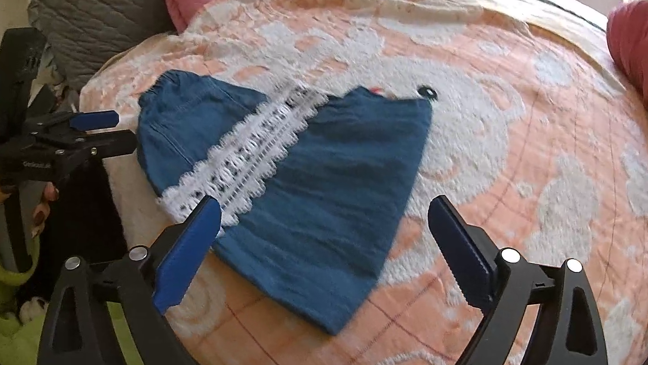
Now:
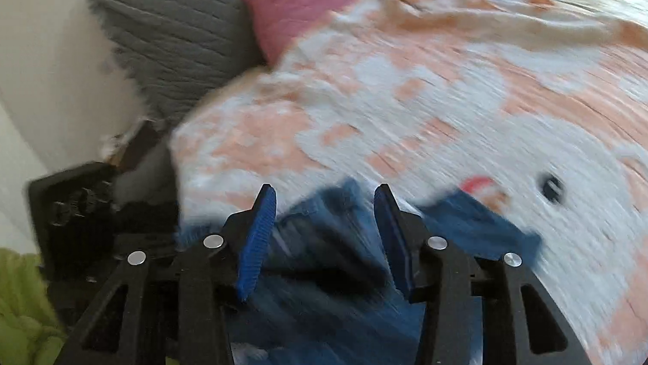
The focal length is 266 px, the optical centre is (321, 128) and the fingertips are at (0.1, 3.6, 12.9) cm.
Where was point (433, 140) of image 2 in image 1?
[331, 70]
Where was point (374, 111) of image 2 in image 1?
[279, 55]
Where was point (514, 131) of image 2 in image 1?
[392, 64]
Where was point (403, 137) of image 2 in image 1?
[307, 70]
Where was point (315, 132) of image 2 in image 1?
[229, 72]
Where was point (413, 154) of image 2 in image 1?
[317, 78]
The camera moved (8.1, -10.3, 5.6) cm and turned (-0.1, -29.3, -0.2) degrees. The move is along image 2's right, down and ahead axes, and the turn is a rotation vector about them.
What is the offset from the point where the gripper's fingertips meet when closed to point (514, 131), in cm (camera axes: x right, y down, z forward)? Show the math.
In image 1: (392, 64)
Lens distortion: too large to triangulate
Depth ≈ 23.4 cm
Right of the camera ≈ 21.0 cm
Down from the camera ≈ 0.3 cm
Offset = (right, down, depth) - fingertips = (21.0, 0.3, 23.4) - (0.1, 3.6, 12.9) = (20.9, -3.3, 10.5) cm
If I closed now, would that point be between the fingertips? no
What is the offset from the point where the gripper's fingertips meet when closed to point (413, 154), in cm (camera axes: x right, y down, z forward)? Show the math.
In image 1: (317, 78)
Lens distortion: small
With the camera's turn undone = (317, 78) rotated by (0.1, 29.3, 0.2) degrees = (465, 71)
Shift in y = 71 - 154 = -83 px
Pixels from centre = 71 - 128 = -57 px
Depth = (focal length * move down - pixels from centre * move ahead) / shift = (266 * (-10.3) - (-57) * 5.6) / (-83) = (-2739.8 - (-319.2)) / (-83) = -2420.6 / (-83) = 29.2 cm
Right of the camera ≈ 10.6 cm
Down from the camera ≈ 3.0 cm
Offset = (right, down, depth) - fingertips = (10.6, 3.0, 29.2) - (0.1, 3.6, 12.9) = (10.5, -0.6, 16.3) cm
If I closed now, would that point be between the fingertips? no
